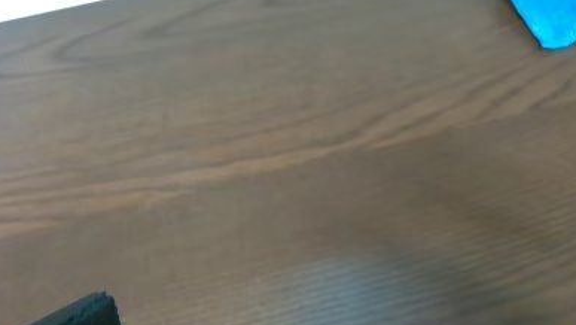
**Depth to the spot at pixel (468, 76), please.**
Somewhere near 420mm.

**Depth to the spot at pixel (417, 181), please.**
Somewhere near 358mm.

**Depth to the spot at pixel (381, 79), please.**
Somewhere near 439mm.

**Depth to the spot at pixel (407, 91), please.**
Somewhere near 423mm.

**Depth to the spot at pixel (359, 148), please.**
Somewhere near 391mm.

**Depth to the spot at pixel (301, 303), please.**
Somewhere near 315mm.

